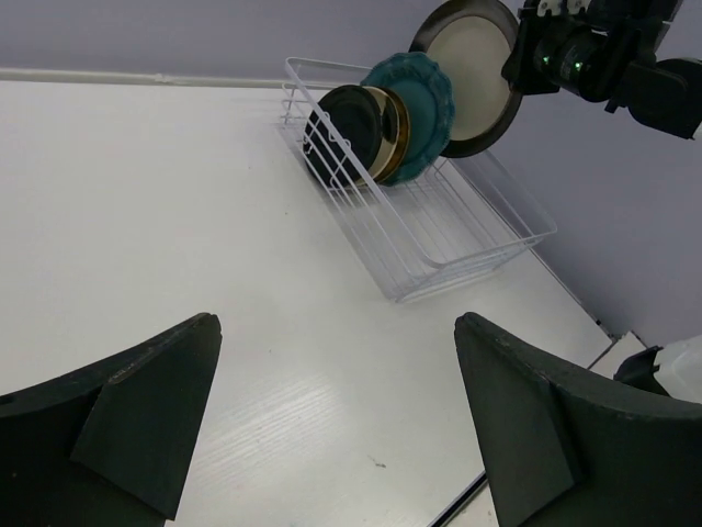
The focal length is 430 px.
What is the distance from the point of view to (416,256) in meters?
0.662

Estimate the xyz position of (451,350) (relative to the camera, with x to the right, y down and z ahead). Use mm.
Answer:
(131, 109, 575)

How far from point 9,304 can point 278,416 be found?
0.863ft

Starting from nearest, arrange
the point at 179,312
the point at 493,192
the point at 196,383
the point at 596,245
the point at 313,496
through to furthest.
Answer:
the point at 196,383 < the point at 313,496 < the point at 179,312 < the point at 596,245 < the point at 493,192

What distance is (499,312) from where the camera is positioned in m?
0.669

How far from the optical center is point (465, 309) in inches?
25.21

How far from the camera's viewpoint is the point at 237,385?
42.4 centimetres

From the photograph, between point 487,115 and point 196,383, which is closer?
point 196,383

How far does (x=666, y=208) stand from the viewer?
0.698 metres

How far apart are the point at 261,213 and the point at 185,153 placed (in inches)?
5.36

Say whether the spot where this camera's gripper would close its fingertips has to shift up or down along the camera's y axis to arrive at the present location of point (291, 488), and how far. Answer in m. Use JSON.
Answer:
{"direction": "down", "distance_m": 0.183}

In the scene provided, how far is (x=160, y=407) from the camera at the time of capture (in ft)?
0.339

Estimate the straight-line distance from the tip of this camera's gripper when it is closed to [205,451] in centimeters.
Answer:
29.7

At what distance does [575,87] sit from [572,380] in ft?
1.380

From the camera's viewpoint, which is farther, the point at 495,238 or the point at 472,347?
the point at 495,238

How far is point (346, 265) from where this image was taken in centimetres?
58.8

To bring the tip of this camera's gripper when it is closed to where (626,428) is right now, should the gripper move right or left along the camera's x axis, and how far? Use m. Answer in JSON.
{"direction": "right", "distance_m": 0.041}

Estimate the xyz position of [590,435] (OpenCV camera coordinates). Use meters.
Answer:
(0.035, 0.025, 0.063)

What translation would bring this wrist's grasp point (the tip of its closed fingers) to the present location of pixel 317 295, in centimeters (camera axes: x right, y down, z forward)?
(-4.0, 1.6, 38.6)

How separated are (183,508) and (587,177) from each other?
2.605 feet

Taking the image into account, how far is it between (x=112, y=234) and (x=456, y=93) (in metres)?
0.494

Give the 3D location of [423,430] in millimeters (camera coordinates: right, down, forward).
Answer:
(79, 182, 484)

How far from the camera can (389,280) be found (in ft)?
1.991

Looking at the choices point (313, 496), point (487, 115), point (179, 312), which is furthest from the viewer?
point (487, 115)

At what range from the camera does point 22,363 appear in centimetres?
35.7

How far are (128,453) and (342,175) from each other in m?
0.568
